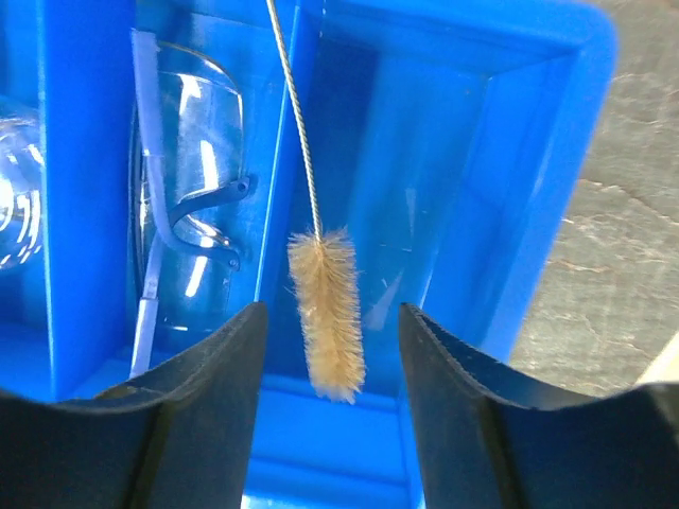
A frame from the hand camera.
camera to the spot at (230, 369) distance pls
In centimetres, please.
10.0 cm

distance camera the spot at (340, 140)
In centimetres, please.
19.6 cm

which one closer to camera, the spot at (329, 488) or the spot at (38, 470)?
The spot at (38, 470)

